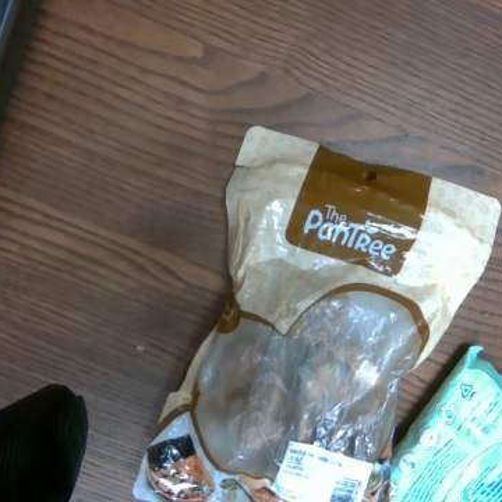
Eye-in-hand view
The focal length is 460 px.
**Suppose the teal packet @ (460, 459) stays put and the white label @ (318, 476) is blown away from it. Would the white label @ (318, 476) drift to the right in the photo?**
no

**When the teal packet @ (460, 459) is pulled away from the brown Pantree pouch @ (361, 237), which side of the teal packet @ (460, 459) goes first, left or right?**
right

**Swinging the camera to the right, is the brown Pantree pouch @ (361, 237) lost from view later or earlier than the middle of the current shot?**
later

